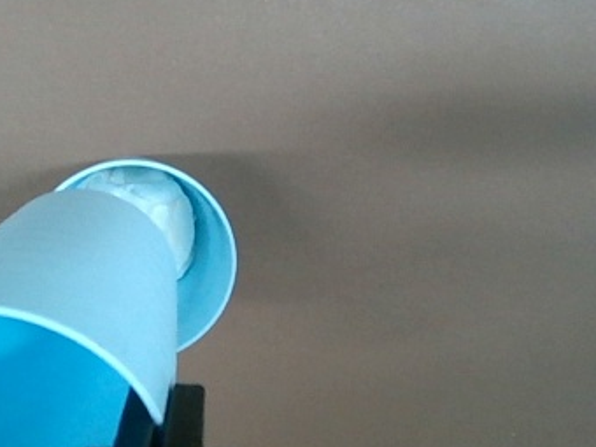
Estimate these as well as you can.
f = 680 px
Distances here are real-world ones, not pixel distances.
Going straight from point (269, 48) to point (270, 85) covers seventeen millimetres.
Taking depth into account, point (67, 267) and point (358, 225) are two hundred ten millimetres apart.
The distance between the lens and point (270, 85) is three hundred eighteen millimetres.
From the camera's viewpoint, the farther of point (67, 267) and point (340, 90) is point (340, 90).
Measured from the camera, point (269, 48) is three hundred fourteen millimetres away.
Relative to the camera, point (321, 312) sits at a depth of three hundred fifty-two millimetres.
